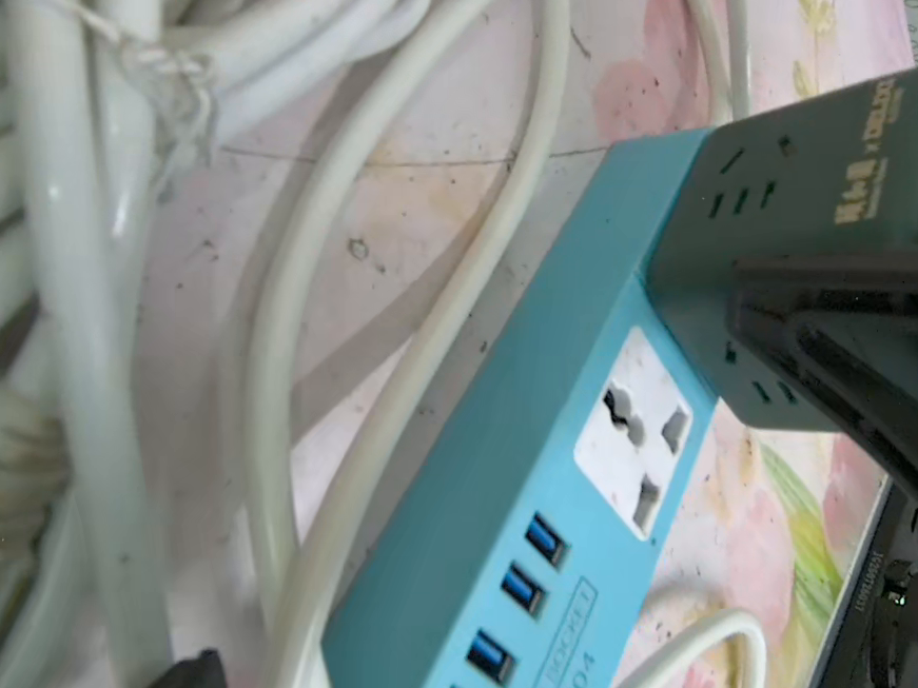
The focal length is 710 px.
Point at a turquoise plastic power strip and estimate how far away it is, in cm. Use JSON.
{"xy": [477, 636], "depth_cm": 12.5}
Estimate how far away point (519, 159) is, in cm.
17.3
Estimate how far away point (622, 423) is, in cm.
15.6
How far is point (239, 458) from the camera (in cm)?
12.2
